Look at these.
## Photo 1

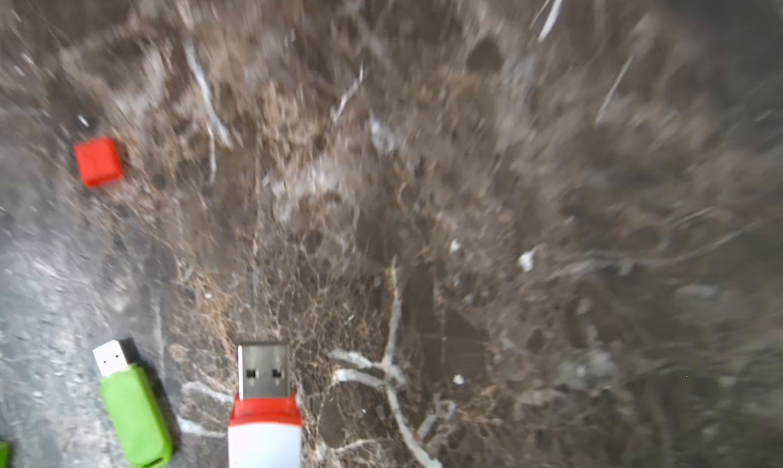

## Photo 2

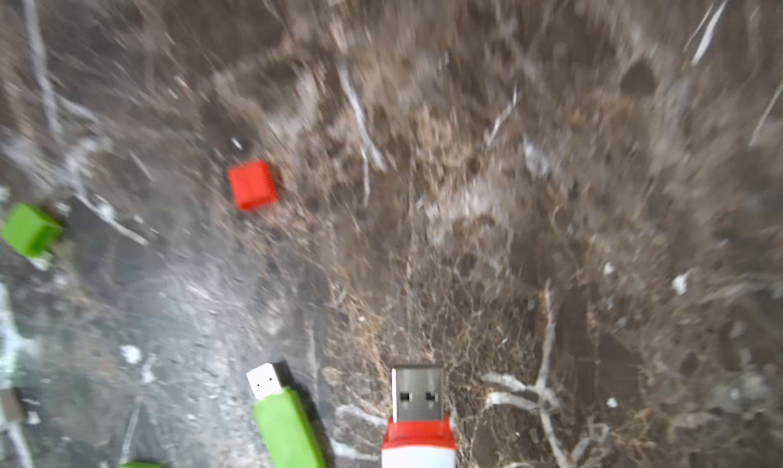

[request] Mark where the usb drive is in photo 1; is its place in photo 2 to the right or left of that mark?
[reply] right
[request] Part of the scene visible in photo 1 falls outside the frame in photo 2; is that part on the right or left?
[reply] right
